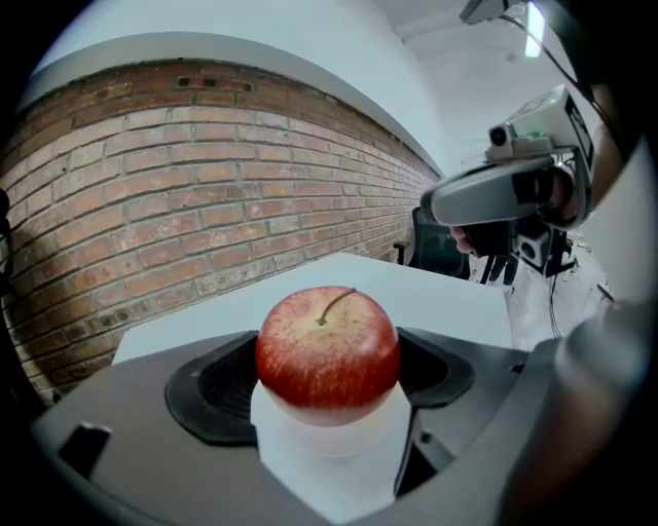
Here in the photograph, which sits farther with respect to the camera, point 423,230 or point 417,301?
point 423,230

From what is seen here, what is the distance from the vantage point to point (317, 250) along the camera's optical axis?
593 millimetres

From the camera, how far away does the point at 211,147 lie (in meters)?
0.28

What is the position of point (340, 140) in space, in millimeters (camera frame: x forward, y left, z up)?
(566, -49, 519)

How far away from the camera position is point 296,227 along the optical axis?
51.3 cm

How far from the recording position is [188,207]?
0.936 feet

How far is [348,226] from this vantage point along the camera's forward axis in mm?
695

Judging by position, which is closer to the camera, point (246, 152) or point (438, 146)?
point (246, 152)

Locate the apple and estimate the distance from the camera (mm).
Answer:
(326, 347), 53 mm

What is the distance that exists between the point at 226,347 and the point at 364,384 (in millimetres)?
58

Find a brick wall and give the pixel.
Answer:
(155, 184)

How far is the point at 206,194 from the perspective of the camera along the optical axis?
0.31 metres

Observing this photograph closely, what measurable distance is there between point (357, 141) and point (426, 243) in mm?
917

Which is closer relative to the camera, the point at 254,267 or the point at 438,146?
the point at 254,267

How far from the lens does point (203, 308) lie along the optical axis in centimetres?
31.7

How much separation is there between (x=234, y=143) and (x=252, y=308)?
1.427 feet

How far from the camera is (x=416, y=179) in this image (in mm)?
1299

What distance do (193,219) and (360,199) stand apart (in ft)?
2.21

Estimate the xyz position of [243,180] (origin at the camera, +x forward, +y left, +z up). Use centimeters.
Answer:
(36.4, 23.6, 22.1)
